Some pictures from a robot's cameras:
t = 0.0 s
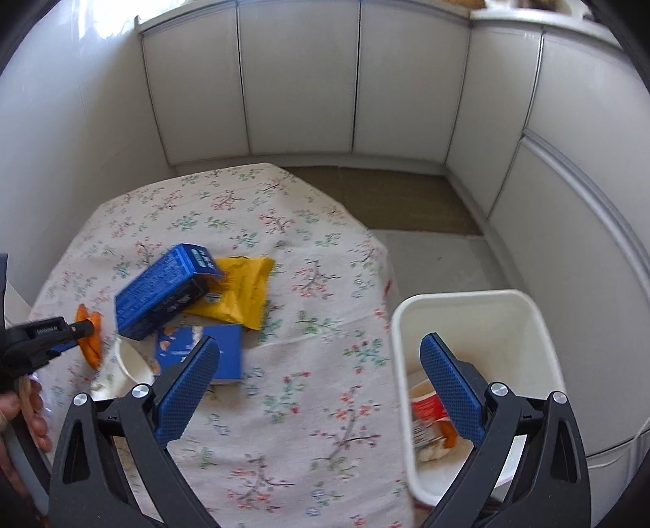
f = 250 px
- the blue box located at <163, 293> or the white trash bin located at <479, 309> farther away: the white trash bin
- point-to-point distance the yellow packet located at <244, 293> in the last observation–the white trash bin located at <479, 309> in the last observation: 27.9 cm
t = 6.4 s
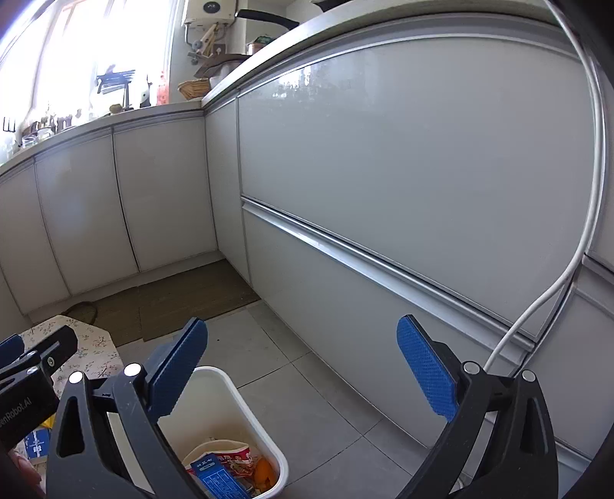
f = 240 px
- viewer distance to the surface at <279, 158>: 44.3 cm
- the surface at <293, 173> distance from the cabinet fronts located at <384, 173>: 19.9 cm
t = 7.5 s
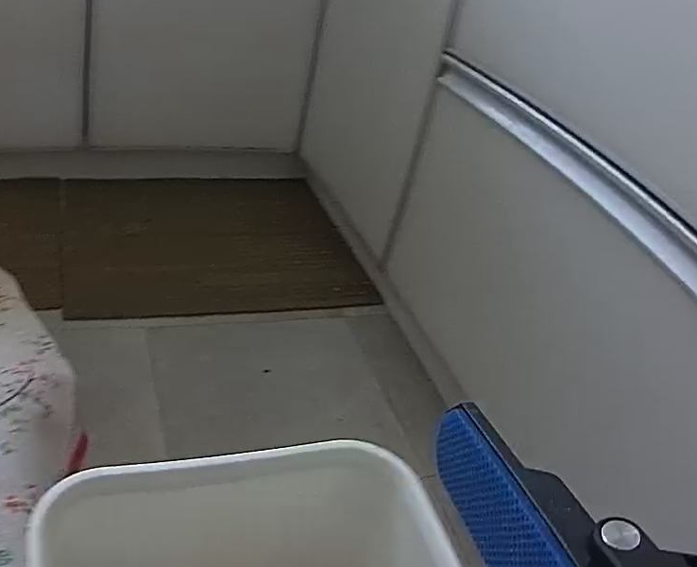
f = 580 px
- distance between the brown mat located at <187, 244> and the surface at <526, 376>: 58.3 cm
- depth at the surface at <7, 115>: 82.8 cm
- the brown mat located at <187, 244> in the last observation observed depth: 91.2 cm
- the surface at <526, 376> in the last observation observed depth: 56.3 cm
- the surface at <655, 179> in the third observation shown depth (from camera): 41.2 cm
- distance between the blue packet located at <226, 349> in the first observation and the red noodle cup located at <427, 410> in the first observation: 32.7 cm
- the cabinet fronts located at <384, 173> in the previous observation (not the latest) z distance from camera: 26.3 cm
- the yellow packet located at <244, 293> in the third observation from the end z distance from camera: 24.0 cm
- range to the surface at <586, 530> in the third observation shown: 7.8 cm
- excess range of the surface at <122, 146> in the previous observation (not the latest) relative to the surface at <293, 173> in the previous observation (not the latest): 23.0 cm
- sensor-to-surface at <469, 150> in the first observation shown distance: 69.1 cm
